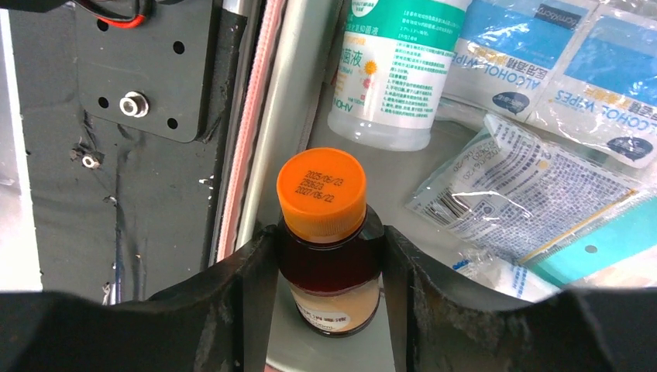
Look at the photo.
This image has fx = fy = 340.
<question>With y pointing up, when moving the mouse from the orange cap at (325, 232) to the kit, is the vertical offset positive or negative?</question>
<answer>Positive.</answer>
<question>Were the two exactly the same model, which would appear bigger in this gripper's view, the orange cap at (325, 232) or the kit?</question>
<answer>The orange cap.</answer>
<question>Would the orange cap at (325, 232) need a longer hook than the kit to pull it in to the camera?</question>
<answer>No.</answer>
